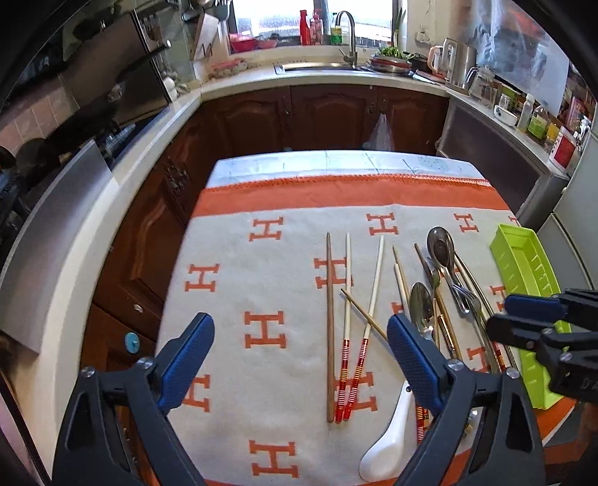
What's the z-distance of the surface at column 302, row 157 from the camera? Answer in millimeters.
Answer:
I'd estimate 461 millimeters.
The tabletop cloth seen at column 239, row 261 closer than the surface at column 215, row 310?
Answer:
nope
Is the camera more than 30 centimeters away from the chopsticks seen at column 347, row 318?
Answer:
nope
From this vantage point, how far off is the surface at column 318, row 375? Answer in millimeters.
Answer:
Roughly 213 millimeters from the viewpoint.
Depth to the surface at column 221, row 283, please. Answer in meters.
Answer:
About 0.284 meters.
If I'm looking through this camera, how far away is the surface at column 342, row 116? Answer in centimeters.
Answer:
Its depth is about 83.2 centimeters.
